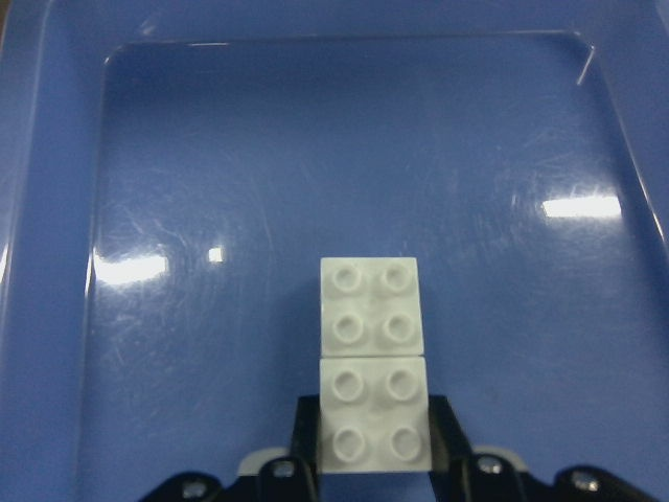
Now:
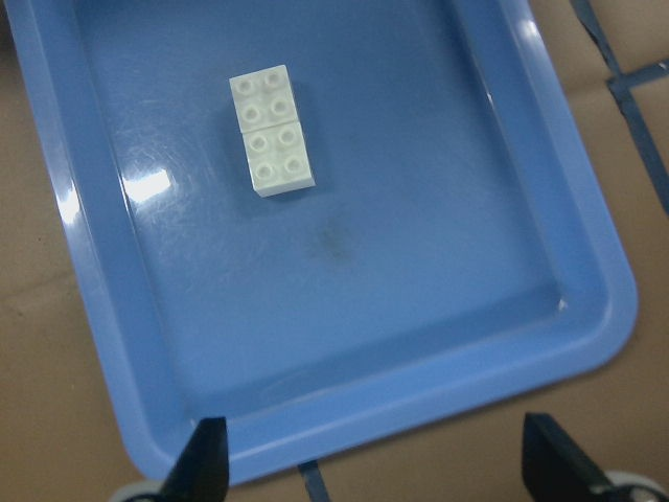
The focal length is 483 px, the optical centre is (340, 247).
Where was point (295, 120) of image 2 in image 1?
[418, 355]
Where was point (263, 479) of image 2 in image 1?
out of view
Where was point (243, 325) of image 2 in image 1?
out of view
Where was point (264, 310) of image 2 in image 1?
out of view
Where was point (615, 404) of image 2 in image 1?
out of view
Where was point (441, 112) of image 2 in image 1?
[637, 390]
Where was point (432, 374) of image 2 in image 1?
out of view
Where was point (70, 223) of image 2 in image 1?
out of view
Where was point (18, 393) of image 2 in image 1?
out of view
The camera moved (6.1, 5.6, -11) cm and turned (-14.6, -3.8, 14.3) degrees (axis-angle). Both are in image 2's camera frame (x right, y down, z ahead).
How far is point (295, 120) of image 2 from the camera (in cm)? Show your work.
Match in image 1: (418, 355)
Lens distortion: small
Corrected for the turn = (418, 355) rotated by (14.6, 3.8, -14.3) degrees = (458, 206)
Parallax in x = 458 - 295 = 163 px
Pixels from centre = 458 - 340 = 118 px
Depth = (focal length * move right - pixels from centre * move ahead) / parallax = (483 * 6.1 - 118 * (-11)) / 163 = (2946.3 - (-1298)) / 163 = 4244.3 / 163 = 26.0 cm
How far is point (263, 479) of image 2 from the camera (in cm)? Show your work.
Match in image 1: out of view, so can't triangulate
Depth by eye ~ 26.5 cm
